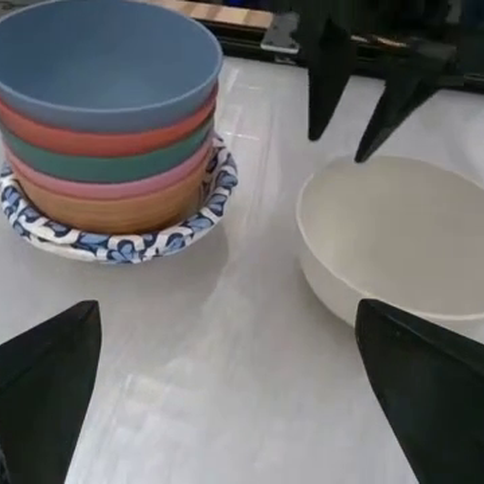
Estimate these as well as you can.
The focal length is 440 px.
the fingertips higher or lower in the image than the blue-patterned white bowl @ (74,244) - Lower
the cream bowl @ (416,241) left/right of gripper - Right
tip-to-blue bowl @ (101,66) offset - Left 8cm, then up 7cm, then forward 28cm
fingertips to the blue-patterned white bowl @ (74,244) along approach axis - 19cm
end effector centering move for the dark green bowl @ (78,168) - Left 8cm, then up 1cm
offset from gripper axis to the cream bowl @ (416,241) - Right 18cm, then down 7cm
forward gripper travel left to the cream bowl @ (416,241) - 25cm
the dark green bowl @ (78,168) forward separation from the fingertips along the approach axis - 17cm
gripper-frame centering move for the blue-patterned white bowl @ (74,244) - Left 9cm, then down 5cm
